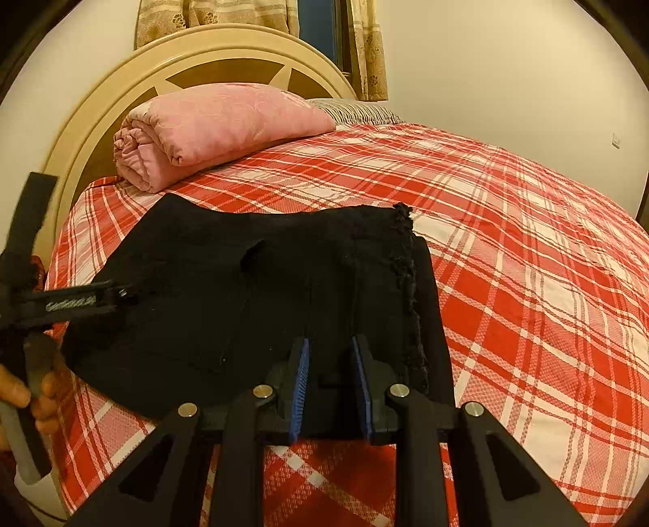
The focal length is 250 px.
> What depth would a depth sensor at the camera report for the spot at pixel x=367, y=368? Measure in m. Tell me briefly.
Around 0.089 metres.
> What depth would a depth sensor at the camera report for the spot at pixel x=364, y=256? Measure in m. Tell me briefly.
Around 0.154 metres.
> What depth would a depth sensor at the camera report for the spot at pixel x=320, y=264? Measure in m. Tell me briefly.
Around 0.153 metres.
